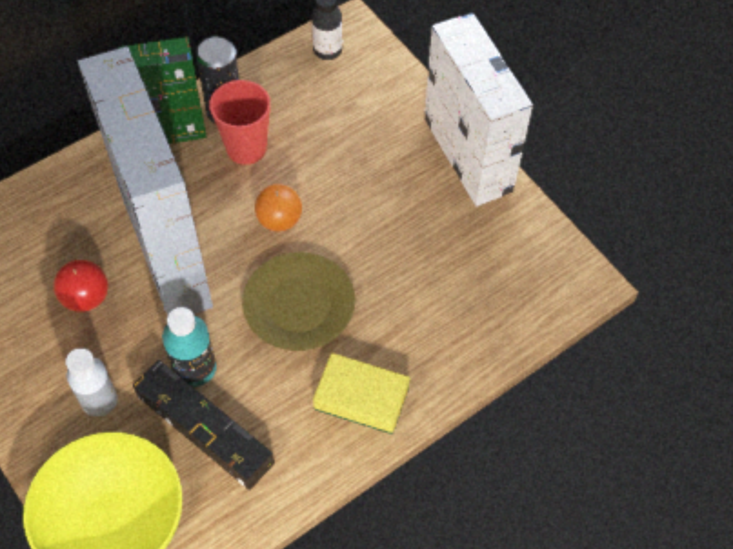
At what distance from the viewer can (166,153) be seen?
123.5cm

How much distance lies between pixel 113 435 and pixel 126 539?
0.398 ft

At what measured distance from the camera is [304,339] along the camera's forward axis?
1.432 m

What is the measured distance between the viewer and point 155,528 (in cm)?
131.1

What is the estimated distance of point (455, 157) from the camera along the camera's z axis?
61.16 inches

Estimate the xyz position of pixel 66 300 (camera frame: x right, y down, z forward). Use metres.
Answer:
(-0.375, 0.033, 1.420)

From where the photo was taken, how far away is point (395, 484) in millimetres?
2255

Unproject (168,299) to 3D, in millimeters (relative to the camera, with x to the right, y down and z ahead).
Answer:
(-246, 30, 1403)

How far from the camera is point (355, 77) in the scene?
5.445 ft

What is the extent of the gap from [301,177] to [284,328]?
0.786 feet

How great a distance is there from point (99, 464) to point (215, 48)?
22.33 inches

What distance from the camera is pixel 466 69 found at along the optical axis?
55.74 inches

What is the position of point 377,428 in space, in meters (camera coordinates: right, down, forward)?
(0.014, 0.190, 1.378)

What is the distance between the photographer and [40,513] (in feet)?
4.240

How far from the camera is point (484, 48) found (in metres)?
1.434

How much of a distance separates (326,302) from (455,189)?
25.5 cm

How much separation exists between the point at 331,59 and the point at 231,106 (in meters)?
0.201
